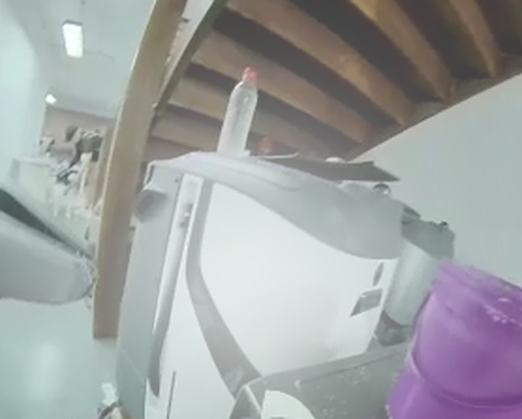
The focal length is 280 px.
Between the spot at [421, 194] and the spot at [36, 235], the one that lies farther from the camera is the spot at [421, 194].
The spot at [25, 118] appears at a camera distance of 342 centimeters.
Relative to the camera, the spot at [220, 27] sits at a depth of 113 centimeters.
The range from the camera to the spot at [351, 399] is 23 centimeters.
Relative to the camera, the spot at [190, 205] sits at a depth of 59 centimeters.
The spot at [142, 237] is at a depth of 73 centimeters.
